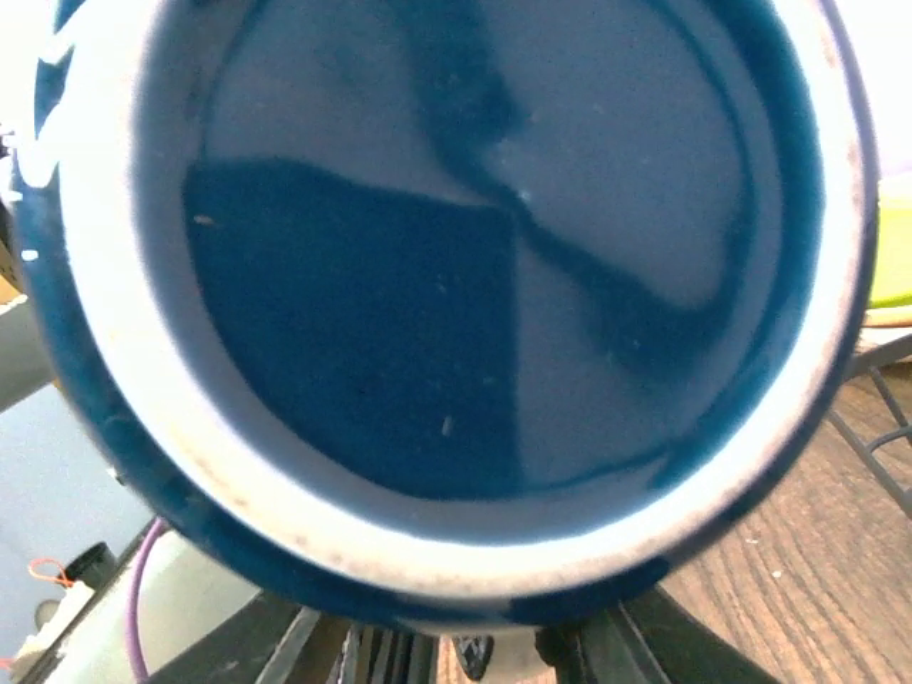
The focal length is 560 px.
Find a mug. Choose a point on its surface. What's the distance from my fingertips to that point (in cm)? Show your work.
Where the fingertips would meet: pixel (462, 542), depth ≈ 9.5 cm
Mug: pixel (451, 305), depth ≈ 5.1 cm
Forward = object depth - fingertip depth = 5.1 - 9.5 = -4.4 cm
Right of the fingertips ≈ -0.2 cm
Down from the fingertips ≈ -3.8 cm
Total distance = √(forward² + right² + down²) = √((-4.4)² + (-0.2)² + (-3.8)²) = 5.8 cm
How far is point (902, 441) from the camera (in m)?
0.325
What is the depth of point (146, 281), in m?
0.044
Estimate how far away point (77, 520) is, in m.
3.096
